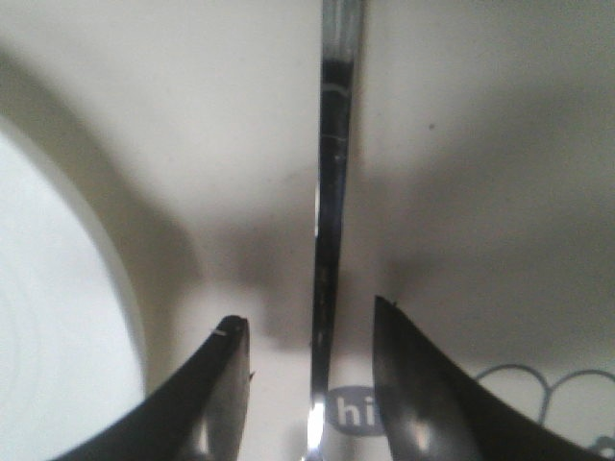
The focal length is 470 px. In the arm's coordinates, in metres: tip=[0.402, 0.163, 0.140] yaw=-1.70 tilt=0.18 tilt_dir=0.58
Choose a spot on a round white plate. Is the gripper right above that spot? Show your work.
Round white plate: pixel (71, 374)
Where the gripper would land: (324, 314)
Error right in the image ≈ -0.078 m
Error up in the image ≈ -0.020 m
Image right, in the arm's axes = (cos(yaw), sin(yaw)) = (cos(-1.70), sin(-1.70)) = (-0.129, -0.992)
Image up, in the arm's axes = (-sin(yaw), cos(yaw)) = (0.992, -0.129)
Move = error right · image right + error up · image up = -0.078 · (-0.129, -0.992) + (-0.020) · (0.992, -0.129) = (-0.010, 0.080) m
Target = tip + move = (0.402, 0.163) + (-0.010, 0.080) = (0.392, 0.243) m
Length of the move = √((-0.010)² + 0.080²) = 0.081 m
Lined up (within 0.02 m)? 0.081 ≥ 0.02, so no
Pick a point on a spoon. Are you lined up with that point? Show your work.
Spoon: pixel (342, 19)
Where the gripper would land: (324, 314)
Error right in the image ≈ 0.006 m
Error up in the image ≈ 0.077 m
Image right, in the arm's axes = (cos(yaw), sin(yaw)) = (cos(-1.70), sin(-1.70)) = (-0.129, -0.992)
Image up, in the arm's axes = (-sin(yaw), cos(yaw)) = (0.992, -0.129)
Move = error right · image right + error up · image up = 0.006 · (-0.129, -0.992) + 0.077 · (0.992, -0.129) = (0.076, -0.016) m
Target = tip + move = (0.402, 0.163) + (0.076, -0.016) = (0.478, 0.147) m
Length of the move = √(0.076² + (-0.016)²) = 0.078 m
Lined up (within 0.02 m)? 0.078 ≥ 0.02, so no
